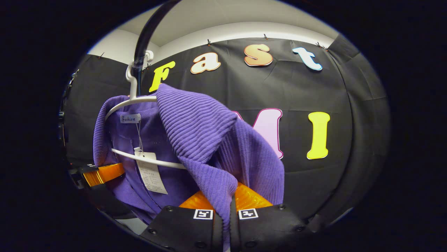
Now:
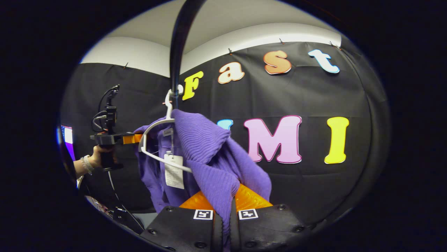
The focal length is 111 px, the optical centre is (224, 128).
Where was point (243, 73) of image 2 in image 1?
[219, 63]
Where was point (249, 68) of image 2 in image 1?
[227, 59]
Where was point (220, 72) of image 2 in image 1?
[194, 62]
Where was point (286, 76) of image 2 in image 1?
[266, 69]
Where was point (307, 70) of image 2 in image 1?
[289, 65]
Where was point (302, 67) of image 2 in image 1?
[284, 61]
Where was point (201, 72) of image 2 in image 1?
[173, 62]
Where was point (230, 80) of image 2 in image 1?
[204, 70]
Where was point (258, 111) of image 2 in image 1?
[234, 103]
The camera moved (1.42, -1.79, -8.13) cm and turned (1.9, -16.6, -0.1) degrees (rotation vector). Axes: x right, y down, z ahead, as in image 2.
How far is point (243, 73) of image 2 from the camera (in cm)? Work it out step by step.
Match in image 1: (219, 63)
Lens distortion: too large to triangulate
Depth ≈ 71.1 cm
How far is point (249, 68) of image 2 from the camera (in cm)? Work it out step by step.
Match in image 1: (227, 59)
Lens distortion: too large to triangulate
Depth ≈ 68.9 cm
